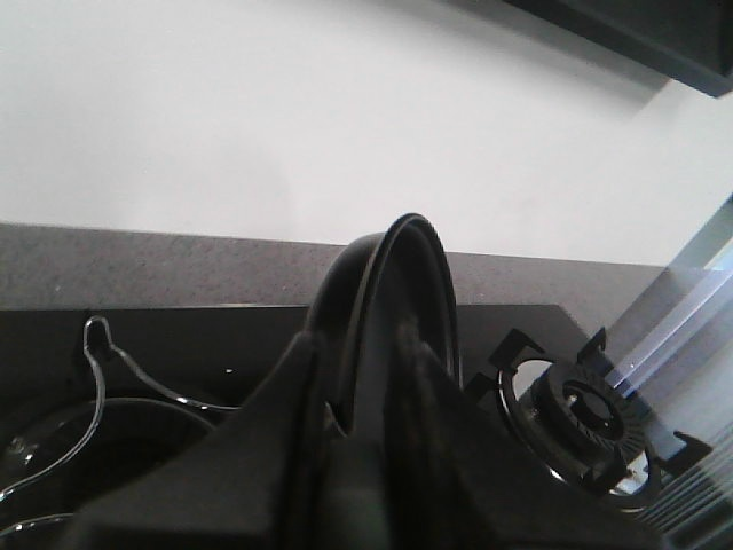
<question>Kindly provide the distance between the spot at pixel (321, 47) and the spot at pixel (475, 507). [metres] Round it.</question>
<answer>About 0.46 metres</answer>
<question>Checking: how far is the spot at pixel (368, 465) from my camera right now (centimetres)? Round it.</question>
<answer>About 10 centimetres</answer>
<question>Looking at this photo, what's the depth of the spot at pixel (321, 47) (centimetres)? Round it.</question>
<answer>About 48 centimetres</answer>
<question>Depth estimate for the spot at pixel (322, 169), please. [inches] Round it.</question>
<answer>About 22 inches</answer>
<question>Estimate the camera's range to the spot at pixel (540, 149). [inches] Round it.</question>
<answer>About 27 inches</answer>
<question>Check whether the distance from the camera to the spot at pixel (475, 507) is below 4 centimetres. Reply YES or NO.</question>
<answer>NO</answer>
